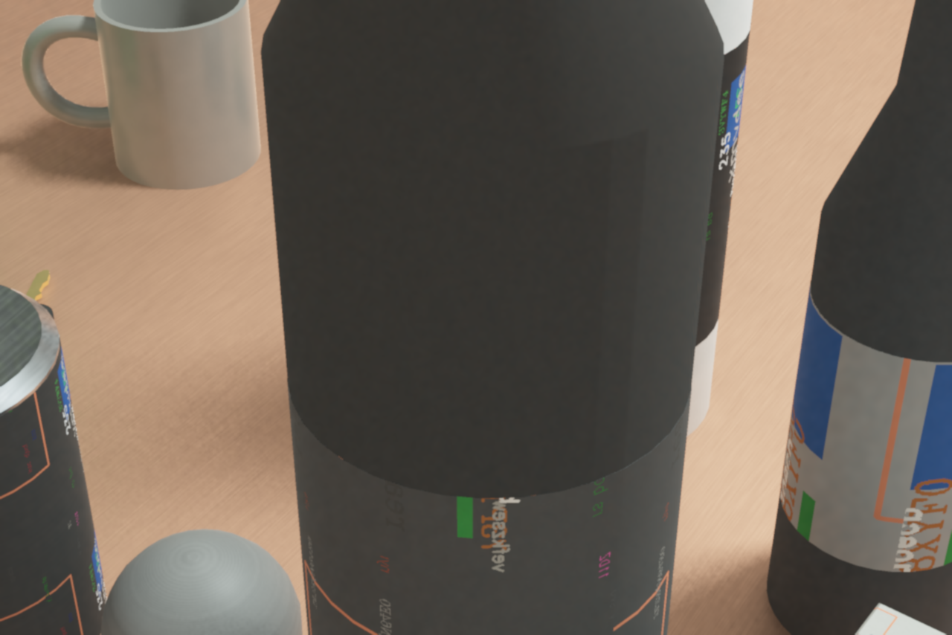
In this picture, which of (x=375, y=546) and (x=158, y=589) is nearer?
(x=375, y=546)

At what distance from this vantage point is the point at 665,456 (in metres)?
0.335

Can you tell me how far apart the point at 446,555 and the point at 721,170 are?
0.229 m

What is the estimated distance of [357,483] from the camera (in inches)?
12.85

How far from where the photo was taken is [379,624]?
34.6cm

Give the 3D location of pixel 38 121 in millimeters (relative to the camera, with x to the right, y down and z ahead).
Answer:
(-208, -93, 768)

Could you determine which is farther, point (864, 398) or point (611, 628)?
point (864, 398)

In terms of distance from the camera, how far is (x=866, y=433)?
439mm

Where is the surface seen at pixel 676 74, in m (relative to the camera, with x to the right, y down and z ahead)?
(0.035, -0.043, 0.284)

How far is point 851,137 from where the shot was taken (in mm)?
757

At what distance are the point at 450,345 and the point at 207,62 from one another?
42.1 cm

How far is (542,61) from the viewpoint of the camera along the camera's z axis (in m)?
0.271

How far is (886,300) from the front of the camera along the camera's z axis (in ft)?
1.362

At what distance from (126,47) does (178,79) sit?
0.025 m

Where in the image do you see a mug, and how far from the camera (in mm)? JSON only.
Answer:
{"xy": [163, 87], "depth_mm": 687}

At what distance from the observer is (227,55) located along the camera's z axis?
27.24 inches

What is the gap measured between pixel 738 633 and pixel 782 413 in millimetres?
113

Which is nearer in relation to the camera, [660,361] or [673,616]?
[660,361]
